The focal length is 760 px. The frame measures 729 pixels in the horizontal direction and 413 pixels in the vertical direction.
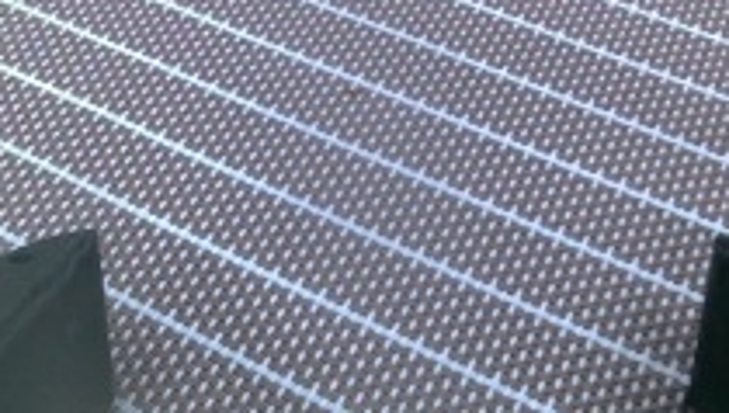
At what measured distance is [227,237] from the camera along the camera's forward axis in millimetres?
113

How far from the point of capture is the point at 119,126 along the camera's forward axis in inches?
4.82

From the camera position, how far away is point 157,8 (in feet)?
0.446

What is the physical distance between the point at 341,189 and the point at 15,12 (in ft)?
0.230

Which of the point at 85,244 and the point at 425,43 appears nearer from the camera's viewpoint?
the point at 85,244

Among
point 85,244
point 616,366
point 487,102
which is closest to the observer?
point 85,244

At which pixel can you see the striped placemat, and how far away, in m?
[435,78], 0.129 m

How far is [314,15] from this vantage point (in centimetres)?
13.6

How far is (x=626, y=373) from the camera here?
0.104 metres

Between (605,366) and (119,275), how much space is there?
7.0 centimetres

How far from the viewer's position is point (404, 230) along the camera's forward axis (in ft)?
0.375

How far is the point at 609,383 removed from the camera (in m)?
0.103

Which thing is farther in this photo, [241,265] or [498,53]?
[498,53]

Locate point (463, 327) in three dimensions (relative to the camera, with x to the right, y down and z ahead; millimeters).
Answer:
(14, 17, 107)

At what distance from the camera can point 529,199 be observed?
11.8cm

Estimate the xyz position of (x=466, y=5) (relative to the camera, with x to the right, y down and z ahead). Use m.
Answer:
(0.018, -0.036, 0.138)

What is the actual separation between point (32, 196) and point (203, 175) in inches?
1.04

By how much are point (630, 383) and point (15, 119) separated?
103 millimetres
